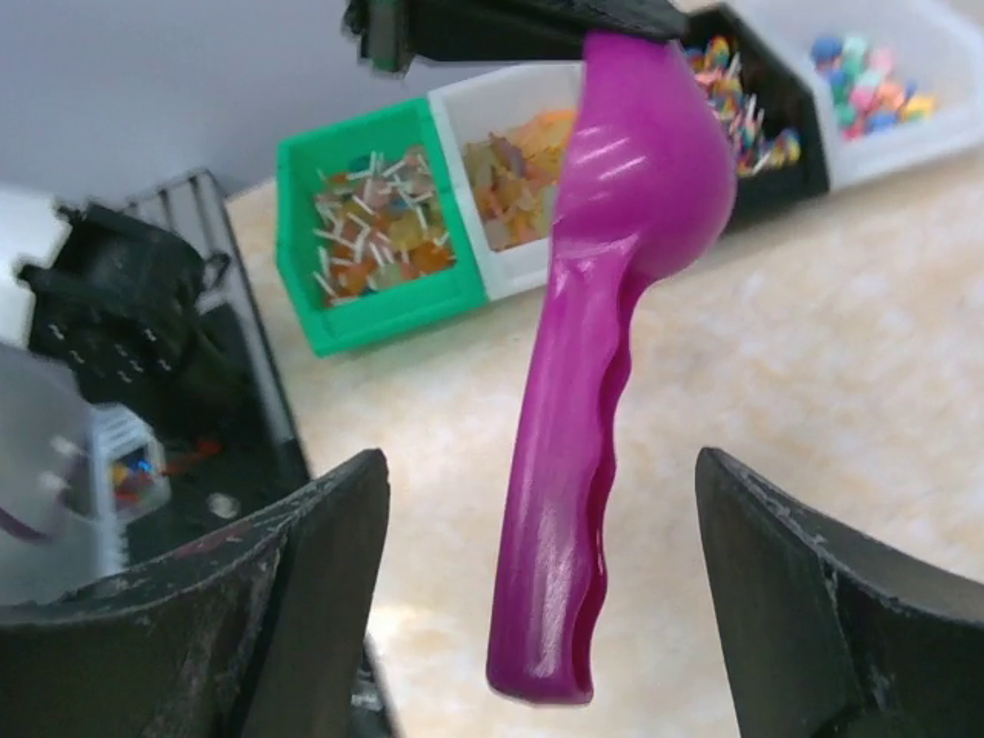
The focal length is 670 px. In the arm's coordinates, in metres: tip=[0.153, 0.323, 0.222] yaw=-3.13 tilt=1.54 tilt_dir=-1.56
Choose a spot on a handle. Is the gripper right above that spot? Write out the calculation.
Handle: pixel (548, 603)
Where the gripper would land: (546, 474)
Error right in the image ≈ 0.000 m
Error up in the image ≈ -0.028 m
Image right, in the arm's axes = (cos(yaw), sin(yaw)) = (cos(-3.13), sin(-3.13)) = (-1.000, -0.012)
Image up, in the arm's axes = (-sin(yaw), cos(yaw)) = (0.012, -1.000)
Move = error right * image right + error up * image up = 0.000 * (-1.000, -0.012) + (-0.028) * (0.012, -1.000) = (0.000, 0.028) m
Goal = tip + move = (0.153, 0.323) + (0.000, 0.028) = (0.153, 0.351) m
Distance to move = sqrt(0.000^2 + 0.028^2) = 0.028 m
Lined up (within 0.02 m)? 0.028 >= 0.02, so no
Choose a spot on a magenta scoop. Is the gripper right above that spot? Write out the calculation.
Magenta scoop: pixel (648, 183)
Where the gripper would land: (546, 474)
Error right in the image ≈ 0.032 m
Error up in the image ≈ 0.071 m
Image right, in the arm's axes = (cos(yaw), sin(yaw)) = (cos(-3.13), sin(-3.13)) = (-1.000, -0.012)
Image up, in the arm's axes = (-sin(yaw), cos(yaw)) = (0.012, -1.000)
Move = error right * image right + error up * image up = 0.032 * (-1.000, -0.012) + 0.071 * (0.012, -1.000) = (-0.031, -0.071) m
Goal = tip + move = (0.153, 0.323) + (-0.031, -0.071) = (0.122, 0.252) m
Distance to move = sqrt((-0.031)^2 + (-0.071)^2) = 0.077 m
Lined up (within 0.02 m)? 0.077 >= 0.02, so no
